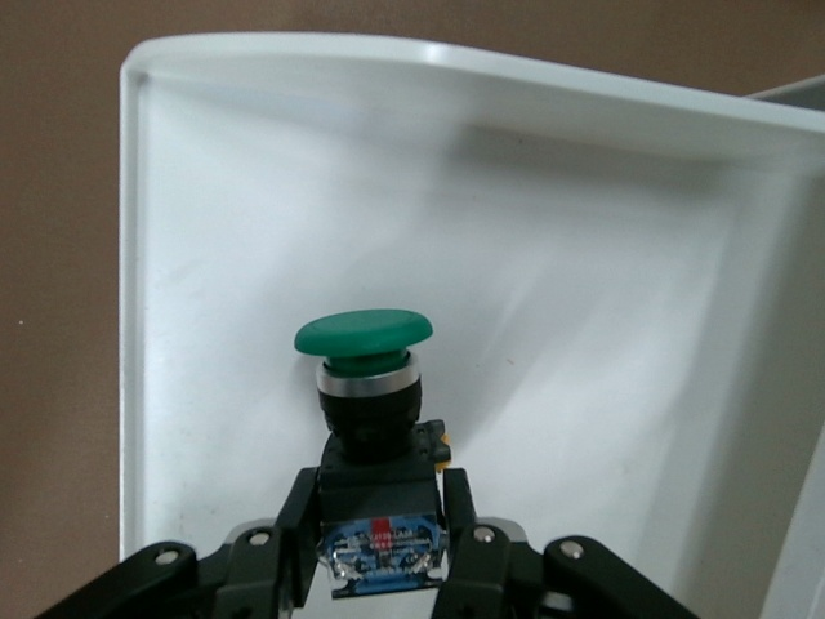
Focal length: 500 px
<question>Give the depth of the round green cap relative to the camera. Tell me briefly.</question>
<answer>From the lens, the round green cap is about 13.9 cm away.</answer>
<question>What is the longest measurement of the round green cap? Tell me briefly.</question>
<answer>Measured along its longest side, the round green cap is about 3.8 cm.</answer>
